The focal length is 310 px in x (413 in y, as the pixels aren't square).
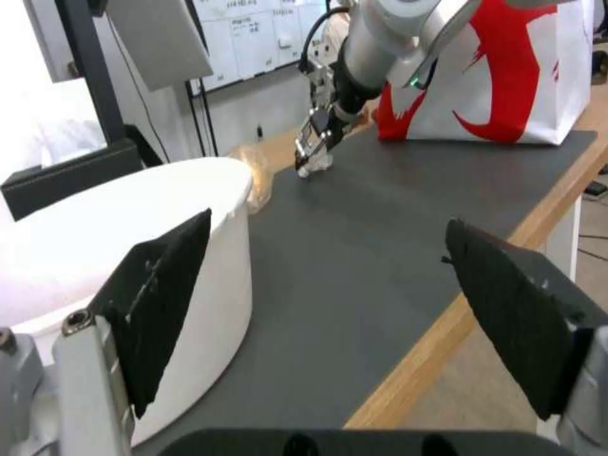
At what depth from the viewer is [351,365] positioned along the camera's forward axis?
213 millimetres

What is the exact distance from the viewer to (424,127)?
517 millimetres

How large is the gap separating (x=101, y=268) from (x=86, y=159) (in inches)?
11.77

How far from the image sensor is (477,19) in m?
0.40

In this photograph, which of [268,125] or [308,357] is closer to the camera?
[308,357]

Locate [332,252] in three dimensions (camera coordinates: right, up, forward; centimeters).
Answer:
(3.2, -2.0, 32.6)

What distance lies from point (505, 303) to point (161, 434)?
0.20 m

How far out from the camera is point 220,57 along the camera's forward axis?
278.7 cm

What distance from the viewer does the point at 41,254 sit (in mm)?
278

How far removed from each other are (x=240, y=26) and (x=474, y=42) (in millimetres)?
2846

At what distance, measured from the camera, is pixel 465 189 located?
1.238 feet

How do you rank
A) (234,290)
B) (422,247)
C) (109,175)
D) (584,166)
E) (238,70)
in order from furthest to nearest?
1. (238,70)
2. (109,175)
3. (584,166)
4. (422,247)
5. (234,290)

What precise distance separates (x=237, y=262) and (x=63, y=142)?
51.8 centimetres

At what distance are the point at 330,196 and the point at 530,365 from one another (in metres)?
0.37

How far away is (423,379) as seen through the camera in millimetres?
206

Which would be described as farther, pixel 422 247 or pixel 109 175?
pixel 109 175

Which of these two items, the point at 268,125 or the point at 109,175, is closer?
the point at 109,175

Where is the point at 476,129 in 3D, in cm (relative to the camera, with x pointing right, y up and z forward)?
(26.2, 11.0, 45.9)

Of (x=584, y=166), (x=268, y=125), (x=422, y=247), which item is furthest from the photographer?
(x=268, y=125)

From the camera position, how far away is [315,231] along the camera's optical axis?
0.37 m

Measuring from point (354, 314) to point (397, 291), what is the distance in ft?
0.14

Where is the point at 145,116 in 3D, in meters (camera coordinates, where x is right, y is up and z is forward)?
(-1.354, 0.712, 2.634)

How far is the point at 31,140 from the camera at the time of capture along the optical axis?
22.52 inches
